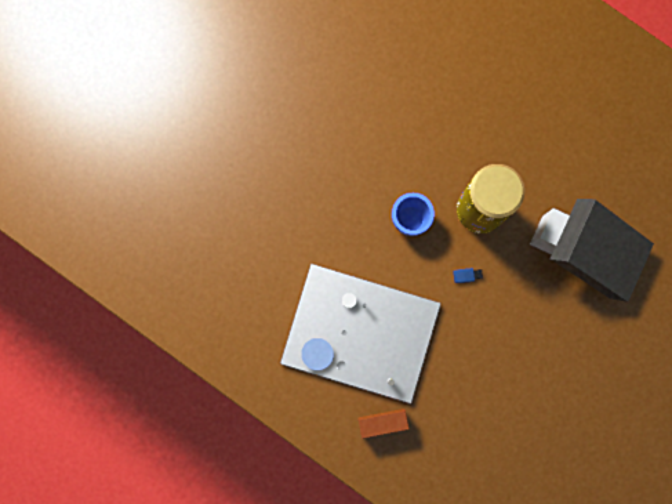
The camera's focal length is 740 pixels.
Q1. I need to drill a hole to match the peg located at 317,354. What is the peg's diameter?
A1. Around 4.3cm.

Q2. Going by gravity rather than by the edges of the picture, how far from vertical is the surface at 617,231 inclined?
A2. Around 60°.

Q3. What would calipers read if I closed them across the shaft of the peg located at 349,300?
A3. Around 1.9cm.

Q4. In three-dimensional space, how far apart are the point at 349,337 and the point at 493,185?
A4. Around 27.3cm.

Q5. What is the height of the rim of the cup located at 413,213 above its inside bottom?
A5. Around 3.9cm.

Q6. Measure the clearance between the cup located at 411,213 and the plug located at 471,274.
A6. Around 6.7cm.

